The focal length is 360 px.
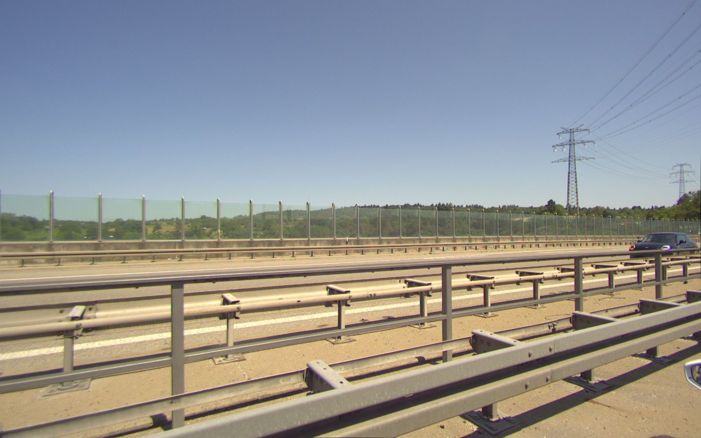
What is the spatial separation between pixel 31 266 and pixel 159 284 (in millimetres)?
10885

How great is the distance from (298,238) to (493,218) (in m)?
20.7

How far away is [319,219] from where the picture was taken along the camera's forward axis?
6091cm

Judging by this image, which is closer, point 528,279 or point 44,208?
point 528,279

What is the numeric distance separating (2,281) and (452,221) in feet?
94.9

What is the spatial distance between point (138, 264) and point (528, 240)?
110 ft

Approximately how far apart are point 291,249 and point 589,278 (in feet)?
58.0

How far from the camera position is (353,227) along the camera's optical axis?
2734cm

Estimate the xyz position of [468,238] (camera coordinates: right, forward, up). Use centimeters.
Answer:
(1059, 3315, -150)

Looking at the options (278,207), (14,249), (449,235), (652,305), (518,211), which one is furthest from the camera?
(518,211)

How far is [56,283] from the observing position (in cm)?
1054

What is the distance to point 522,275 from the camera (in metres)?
6.17

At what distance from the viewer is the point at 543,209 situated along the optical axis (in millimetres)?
39458

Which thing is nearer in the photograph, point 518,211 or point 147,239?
point 147,239

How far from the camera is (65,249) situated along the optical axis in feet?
56.7

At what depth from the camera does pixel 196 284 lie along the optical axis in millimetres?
10158

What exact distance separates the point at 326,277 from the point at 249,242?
12741mm

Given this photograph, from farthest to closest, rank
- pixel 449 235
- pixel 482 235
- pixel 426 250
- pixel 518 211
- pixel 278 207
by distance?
pixel 518 211 > pixel 482 235 > pixel 449 235 > pixel 426 250 > pixel 278 207

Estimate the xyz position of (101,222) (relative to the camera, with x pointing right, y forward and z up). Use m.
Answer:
(-13.43, 19.17, -0.03)

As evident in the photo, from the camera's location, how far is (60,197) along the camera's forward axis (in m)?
18.2

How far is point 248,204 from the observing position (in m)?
23.1

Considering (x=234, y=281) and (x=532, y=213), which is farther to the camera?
(x=532, y=213)

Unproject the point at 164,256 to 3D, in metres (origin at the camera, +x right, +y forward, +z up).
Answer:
(-10.74, 20.49, -1.88)
